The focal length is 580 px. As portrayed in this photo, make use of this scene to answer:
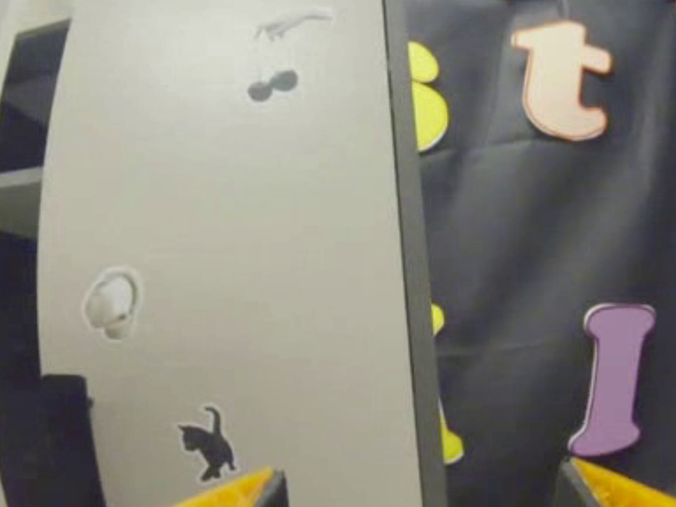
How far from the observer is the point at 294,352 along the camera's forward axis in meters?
0.36

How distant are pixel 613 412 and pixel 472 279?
36.5cm

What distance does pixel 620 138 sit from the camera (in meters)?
0.92

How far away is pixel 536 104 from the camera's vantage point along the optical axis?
0.95 m

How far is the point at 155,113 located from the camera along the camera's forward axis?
403mm

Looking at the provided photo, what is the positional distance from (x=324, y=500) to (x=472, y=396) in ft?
1.92

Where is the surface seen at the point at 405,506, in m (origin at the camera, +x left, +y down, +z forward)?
(-0.041, 0.191, 0.337)

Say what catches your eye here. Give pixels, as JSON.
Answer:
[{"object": "shelf", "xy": [13, 180]}]

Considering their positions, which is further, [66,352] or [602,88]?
[602,88]

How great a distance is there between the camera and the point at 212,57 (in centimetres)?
40.8

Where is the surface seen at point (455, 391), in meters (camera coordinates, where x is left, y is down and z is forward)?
(-0.188, 0.257, 0.875)

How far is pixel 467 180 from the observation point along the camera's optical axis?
940 mm

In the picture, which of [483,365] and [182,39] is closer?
[182,39]

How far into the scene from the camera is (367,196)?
0.38m

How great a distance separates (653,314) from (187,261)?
31.90 inches

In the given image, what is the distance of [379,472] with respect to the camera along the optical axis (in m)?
0.34

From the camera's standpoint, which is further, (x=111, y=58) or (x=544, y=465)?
(x=544, y=465)

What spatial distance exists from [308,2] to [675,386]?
0.89m
